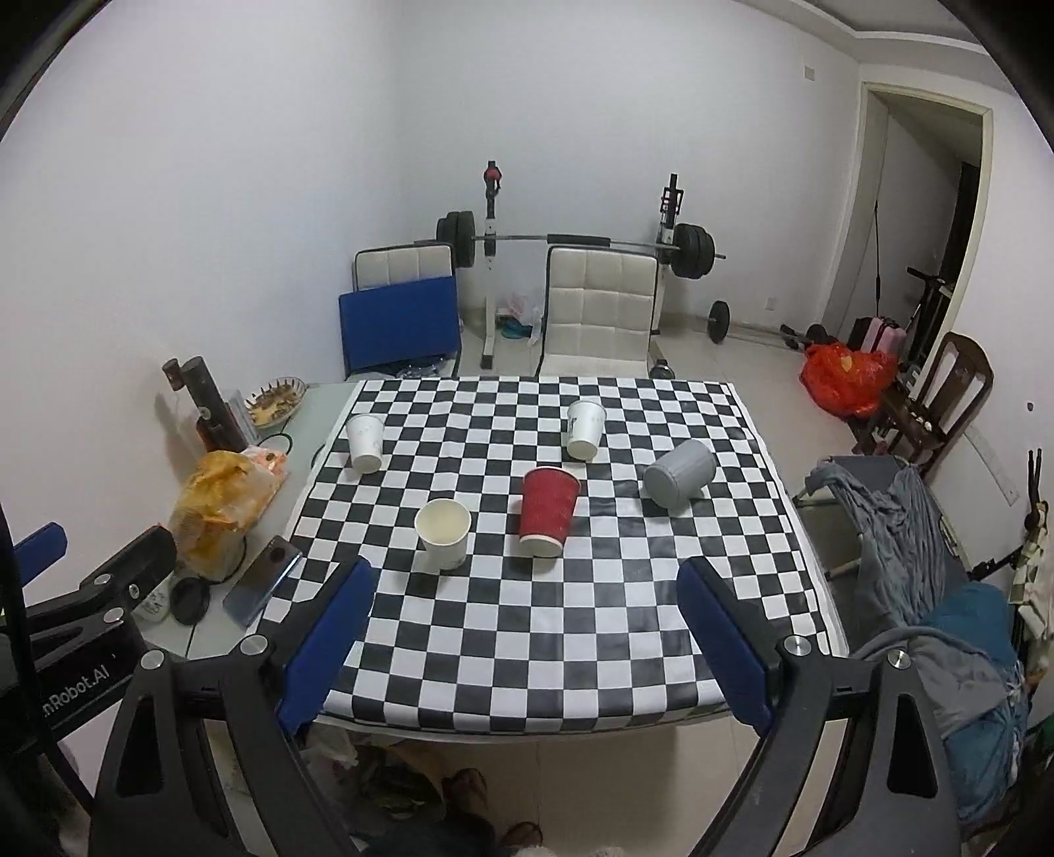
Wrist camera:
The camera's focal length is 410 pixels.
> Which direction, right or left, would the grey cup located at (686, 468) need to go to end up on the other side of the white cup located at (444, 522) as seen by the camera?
Left
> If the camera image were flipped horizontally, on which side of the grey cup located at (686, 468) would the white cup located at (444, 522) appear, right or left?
Right
